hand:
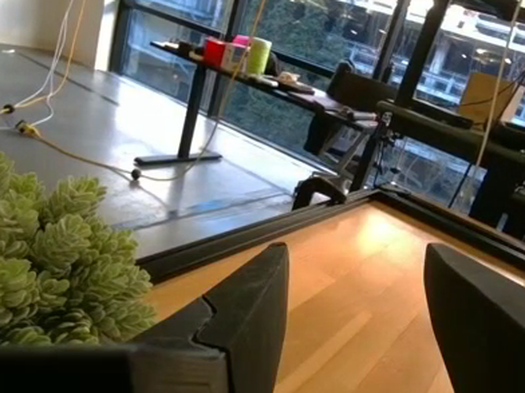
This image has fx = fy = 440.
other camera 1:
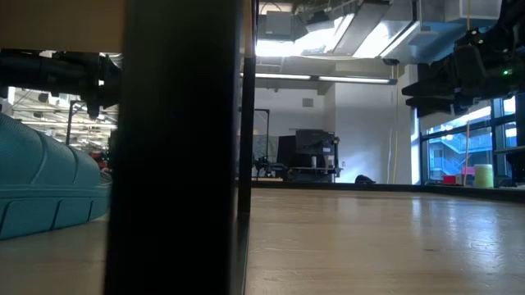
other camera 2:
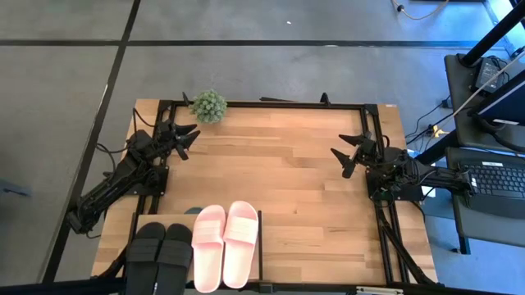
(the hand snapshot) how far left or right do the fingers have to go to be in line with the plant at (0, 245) For the plant at (0, 245): 14.1 cm left.
